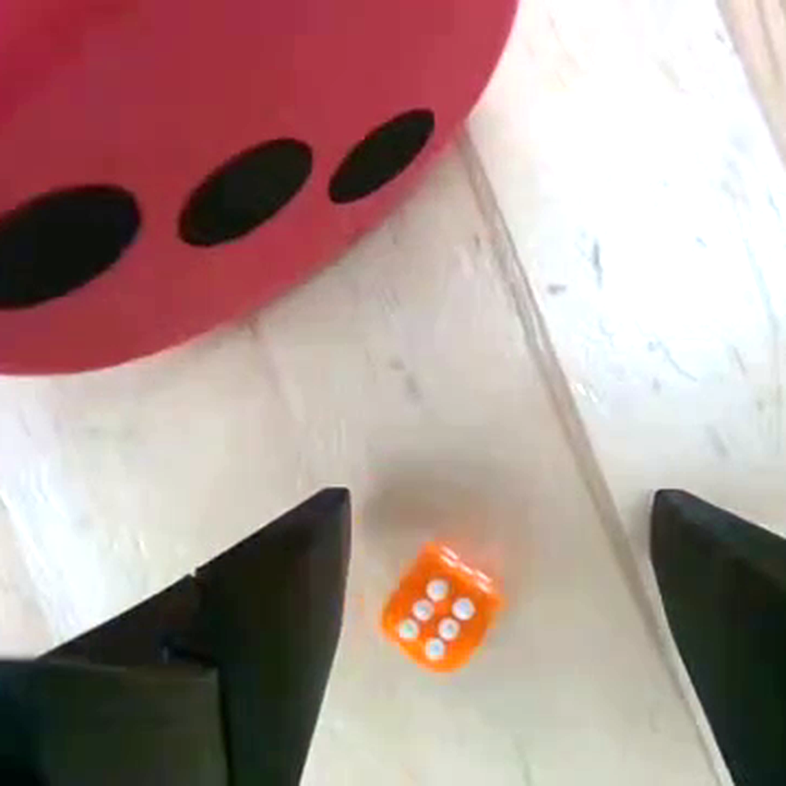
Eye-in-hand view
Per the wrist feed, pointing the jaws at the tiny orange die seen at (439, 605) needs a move down.
